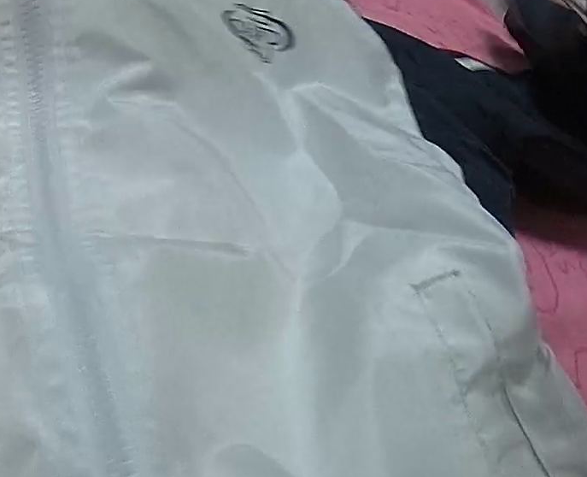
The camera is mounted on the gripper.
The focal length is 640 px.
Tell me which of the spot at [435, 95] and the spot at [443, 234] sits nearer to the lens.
The spot at [443, 234], I think.
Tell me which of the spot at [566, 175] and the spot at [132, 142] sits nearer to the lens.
The spot at [132, 142], I think.
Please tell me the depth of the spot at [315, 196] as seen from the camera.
It's roughly 23.4 centimetres from the lens.
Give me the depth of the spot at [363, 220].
About 22.8 centimetres.
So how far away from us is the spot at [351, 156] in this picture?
The camera is 24.4 centimetres from the spot at [351, 156].
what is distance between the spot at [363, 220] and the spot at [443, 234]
2.9 centimetres or so.
